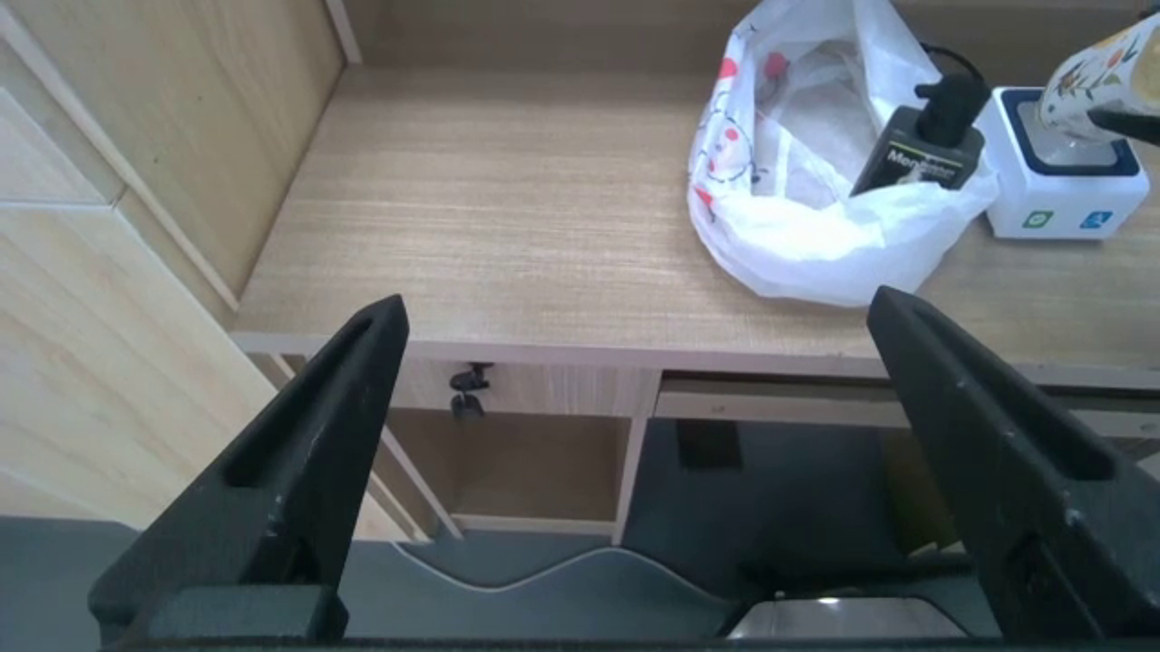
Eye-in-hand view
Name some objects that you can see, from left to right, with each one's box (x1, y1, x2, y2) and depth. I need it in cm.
- white plastic bag: [689, 0, 999, 306]; 58.3 cm
- white box device: [979, 87, 1149, 239]; 44.9 cm
- floral paper cup: [1039, 14, 1160, 141]; 36.8 cm

